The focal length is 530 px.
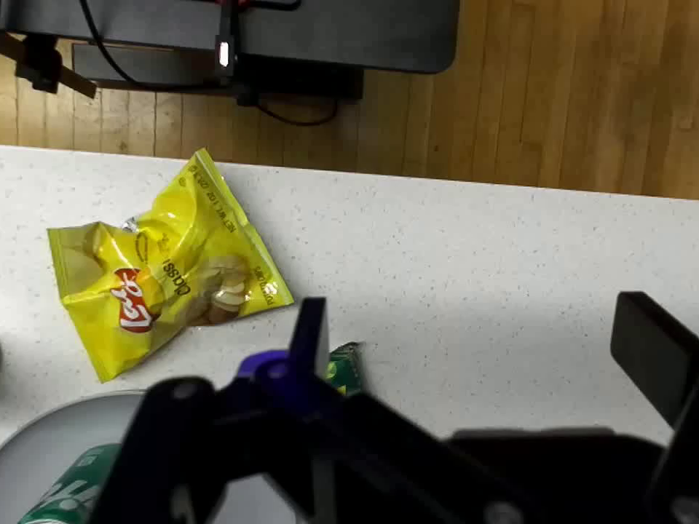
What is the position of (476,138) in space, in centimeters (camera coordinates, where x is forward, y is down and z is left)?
(133.4, -31.3, -32.3)

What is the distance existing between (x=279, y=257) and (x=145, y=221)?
10.5 centimetres

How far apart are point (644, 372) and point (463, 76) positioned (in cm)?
128.5

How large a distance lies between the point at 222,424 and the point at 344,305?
13.65 inches

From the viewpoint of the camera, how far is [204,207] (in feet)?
1.244

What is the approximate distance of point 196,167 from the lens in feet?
1.250

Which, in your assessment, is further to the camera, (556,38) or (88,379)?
(556,38)

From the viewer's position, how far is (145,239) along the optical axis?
0.400 meters

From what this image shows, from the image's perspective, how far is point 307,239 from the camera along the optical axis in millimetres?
441

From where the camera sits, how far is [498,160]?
134.8 centimetres

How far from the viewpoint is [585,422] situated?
0.491 m

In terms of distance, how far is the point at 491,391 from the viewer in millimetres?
477

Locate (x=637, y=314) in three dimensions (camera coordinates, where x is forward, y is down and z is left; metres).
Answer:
(0.139, 0.014, -0.077)

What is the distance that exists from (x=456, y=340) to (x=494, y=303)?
0.151ft

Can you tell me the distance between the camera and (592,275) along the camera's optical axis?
46.9 cm

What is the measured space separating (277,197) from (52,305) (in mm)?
195

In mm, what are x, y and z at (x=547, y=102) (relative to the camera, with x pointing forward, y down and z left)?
(1336, -407, -505)

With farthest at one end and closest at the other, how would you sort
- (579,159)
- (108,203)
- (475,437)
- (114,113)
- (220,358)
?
(579,159) → (114,113) → (220,358) → (108,203) → (475,437)

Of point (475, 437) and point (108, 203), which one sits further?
point (108, 203)

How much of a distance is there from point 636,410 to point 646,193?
1.094 meters

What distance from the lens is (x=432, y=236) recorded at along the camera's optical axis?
450 millimetres

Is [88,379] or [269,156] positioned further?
[269,156]

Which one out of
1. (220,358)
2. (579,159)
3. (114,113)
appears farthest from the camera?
(579,159)
